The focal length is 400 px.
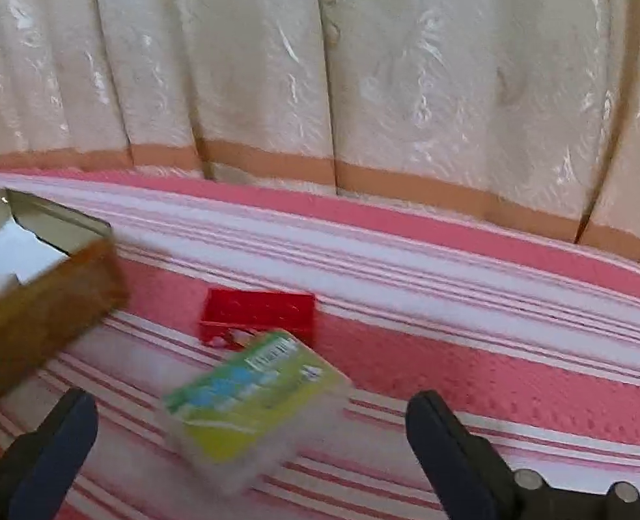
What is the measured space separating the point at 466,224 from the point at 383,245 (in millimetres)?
102

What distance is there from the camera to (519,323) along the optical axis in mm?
251

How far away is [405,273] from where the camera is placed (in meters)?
0.293

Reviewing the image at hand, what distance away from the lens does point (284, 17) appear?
1.012 ft

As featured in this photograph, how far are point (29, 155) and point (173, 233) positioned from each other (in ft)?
1.184

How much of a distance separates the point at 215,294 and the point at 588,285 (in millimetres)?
310

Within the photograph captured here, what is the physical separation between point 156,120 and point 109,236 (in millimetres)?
228

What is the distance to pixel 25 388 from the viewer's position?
0.556 ft

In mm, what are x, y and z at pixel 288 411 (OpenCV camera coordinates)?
(-12, 62, 155)

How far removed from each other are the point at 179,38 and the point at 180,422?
14.86 inches

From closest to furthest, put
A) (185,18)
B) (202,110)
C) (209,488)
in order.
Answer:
(209,488)
(185,18)
(202,110)

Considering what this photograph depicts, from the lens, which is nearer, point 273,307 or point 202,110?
point 273,307

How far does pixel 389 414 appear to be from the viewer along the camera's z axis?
0.186 metres

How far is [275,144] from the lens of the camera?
39.1 cm

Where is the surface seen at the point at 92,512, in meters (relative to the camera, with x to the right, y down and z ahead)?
(-0.091, 0.107, 0.122)

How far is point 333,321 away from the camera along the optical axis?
0.243 m

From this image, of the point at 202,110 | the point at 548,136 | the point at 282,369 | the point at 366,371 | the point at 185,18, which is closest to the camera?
the point at 282,369

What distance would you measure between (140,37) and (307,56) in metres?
0.174

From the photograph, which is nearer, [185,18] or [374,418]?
[374,418]

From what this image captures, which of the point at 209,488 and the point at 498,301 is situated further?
the point at 498,301

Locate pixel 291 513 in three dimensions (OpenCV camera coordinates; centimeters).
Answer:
(-0.8, 10.2, 13.9)

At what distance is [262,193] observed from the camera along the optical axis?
398 millimetres

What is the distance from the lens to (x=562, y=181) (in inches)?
13.35
